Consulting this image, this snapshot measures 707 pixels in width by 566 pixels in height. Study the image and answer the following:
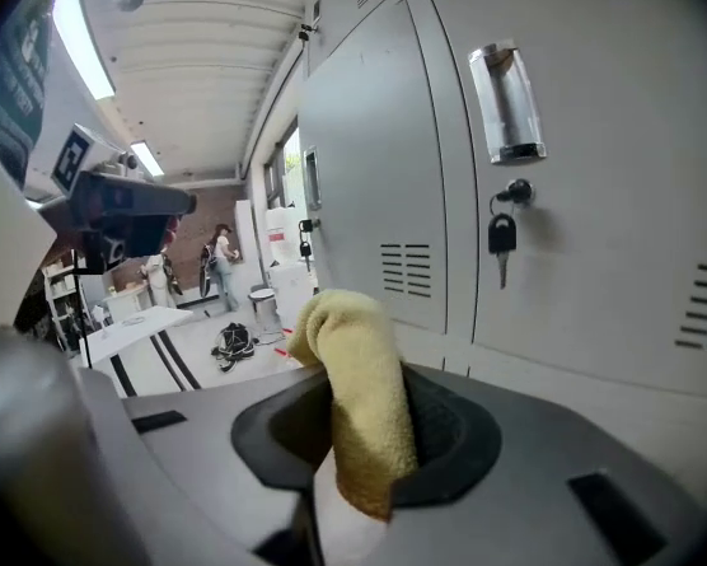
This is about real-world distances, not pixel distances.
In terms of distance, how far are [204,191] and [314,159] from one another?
16.774 feet

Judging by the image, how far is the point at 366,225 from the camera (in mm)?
234

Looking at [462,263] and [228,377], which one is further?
[228,377]

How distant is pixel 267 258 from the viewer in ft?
12.34

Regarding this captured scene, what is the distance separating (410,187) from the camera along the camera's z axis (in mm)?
172

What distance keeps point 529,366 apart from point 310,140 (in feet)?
1.38

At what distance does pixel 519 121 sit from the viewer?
7.8cm

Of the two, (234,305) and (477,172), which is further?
(234,305)

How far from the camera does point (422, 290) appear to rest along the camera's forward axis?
0.640 feet

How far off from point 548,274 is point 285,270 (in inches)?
63.64

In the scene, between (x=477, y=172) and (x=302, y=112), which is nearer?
(x=477, y=172)

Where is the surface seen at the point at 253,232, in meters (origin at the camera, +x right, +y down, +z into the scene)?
(-1.971, -0.968, 3.483)

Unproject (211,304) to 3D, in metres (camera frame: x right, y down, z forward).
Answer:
(-2.977, 0.491, 3.583)

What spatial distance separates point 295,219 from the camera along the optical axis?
5.234 ft

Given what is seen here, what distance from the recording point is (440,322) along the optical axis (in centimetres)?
18.8

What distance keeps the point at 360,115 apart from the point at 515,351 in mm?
308

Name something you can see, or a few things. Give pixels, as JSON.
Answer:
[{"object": "cloth", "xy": [355, 389]}, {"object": "locker door", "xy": [597, 197]}]

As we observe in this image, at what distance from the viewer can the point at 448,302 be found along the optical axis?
17.4cm
